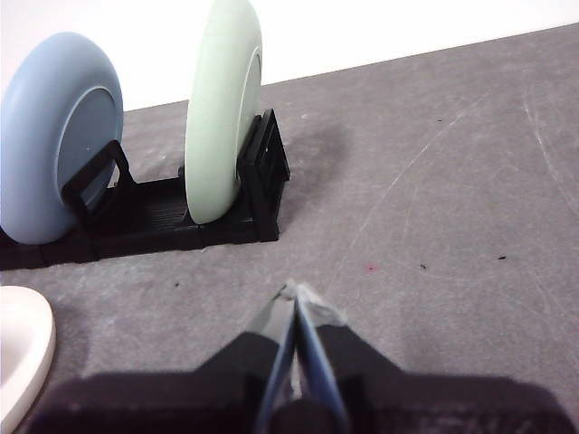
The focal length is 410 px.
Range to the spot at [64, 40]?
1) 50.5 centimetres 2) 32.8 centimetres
2
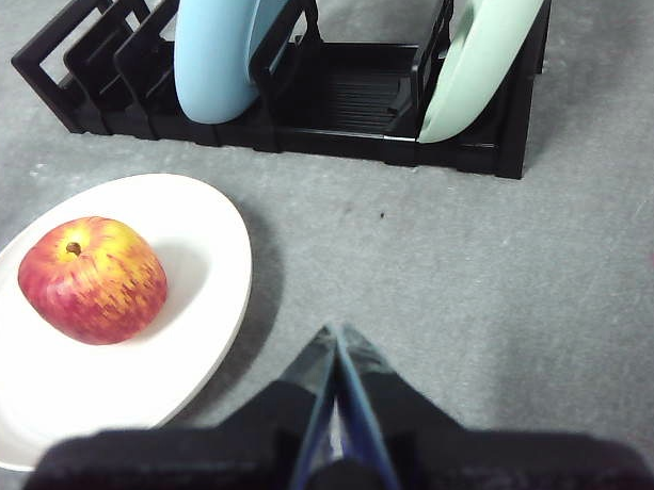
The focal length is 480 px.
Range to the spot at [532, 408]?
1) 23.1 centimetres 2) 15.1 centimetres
1
